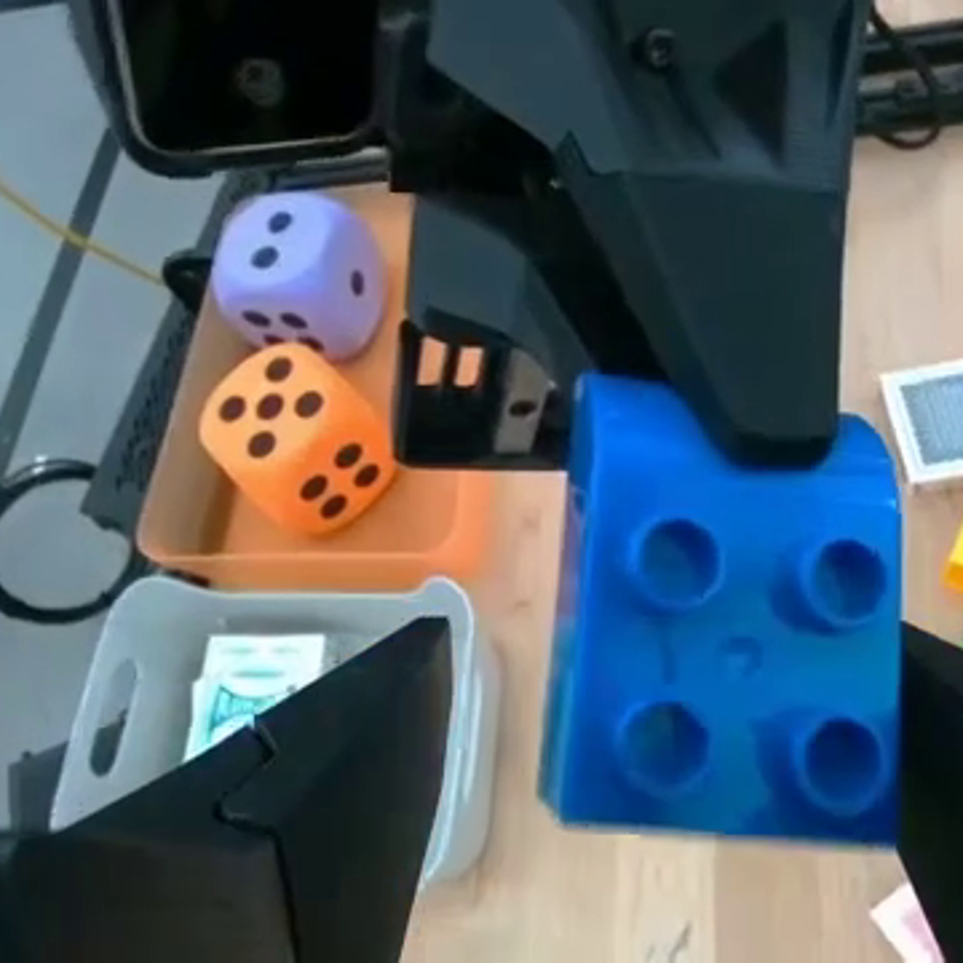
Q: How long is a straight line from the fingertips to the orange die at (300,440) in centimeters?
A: 37.6
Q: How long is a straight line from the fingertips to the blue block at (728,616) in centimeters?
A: 2.9
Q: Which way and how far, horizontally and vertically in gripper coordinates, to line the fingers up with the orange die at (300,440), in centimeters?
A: 14.7 to the left, then 7.4 down
